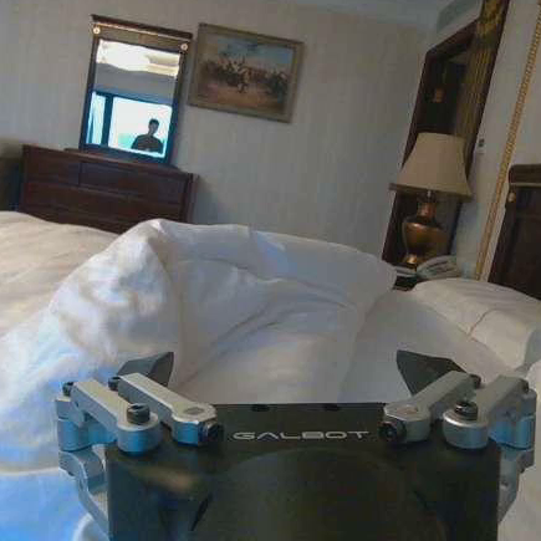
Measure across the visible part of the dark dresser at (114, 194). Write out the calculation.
Actual span ≈ 115.4 cm
Edges: (22, 179), (190, 208)
Apparent span = √((190 - 22)² + (208 - 179)²) = 170 px
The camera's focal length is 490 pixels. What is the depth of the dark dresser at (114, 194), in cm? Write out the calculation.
Depth = focal length × actual span / apparent span = 490 × 115.4 / 170 = 332.6 cm
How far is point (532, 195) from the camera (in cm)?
200.7
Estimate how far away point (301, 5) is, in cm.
367.4
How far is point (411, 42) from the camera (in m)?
3.74
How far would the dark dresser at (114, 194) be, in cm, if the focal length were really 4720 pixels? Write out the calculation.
Depth = focal length × actual span / apparent span = 4720 × 115.4 / 170 = 3204.0 cm
